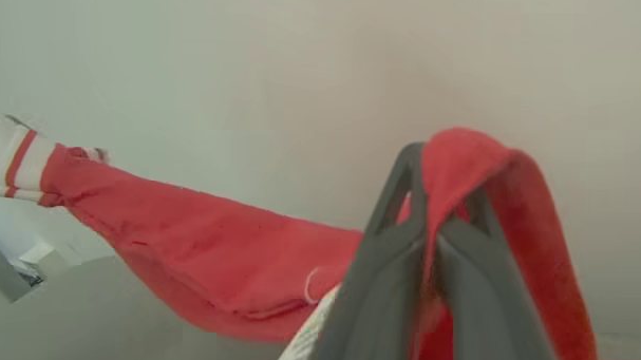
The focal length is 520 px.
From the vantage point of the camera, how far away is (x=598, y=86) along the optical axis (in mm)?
321

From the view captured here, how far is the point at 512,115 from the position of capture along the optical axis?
0.374 metres

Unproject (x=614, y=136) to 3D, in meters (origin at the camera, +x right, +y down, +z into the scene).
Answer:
(0.206, -0.030, 0.331)

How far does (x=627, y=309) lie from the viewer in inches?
15.54

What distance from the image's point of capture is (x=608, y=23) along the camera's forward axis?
0.297 metres

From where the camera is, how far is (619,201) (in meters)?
0.353

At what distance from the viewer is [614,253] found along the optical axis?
1.238 feet

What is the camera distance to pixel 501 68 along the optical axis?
364 millimetres

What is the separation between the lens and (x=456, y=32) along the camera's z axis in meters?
0.373

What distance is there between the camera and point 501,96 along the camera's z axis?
0.374 metres
